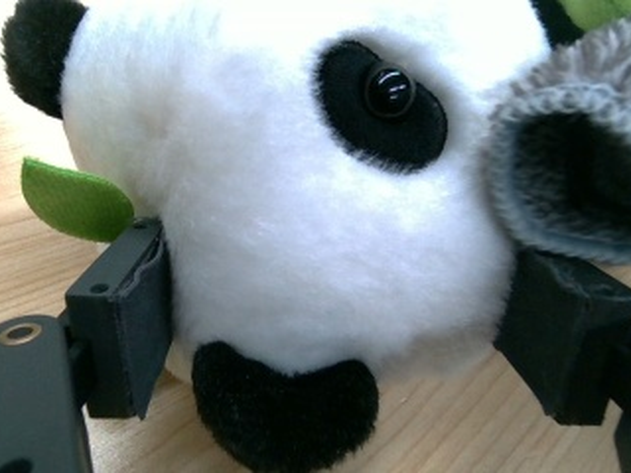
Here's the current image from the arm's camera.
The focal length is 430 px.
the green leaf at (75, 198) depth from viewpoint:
0.086 m.
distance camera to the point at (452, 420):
0.142 m.
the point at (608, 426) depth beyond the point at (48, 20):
0.072 m.
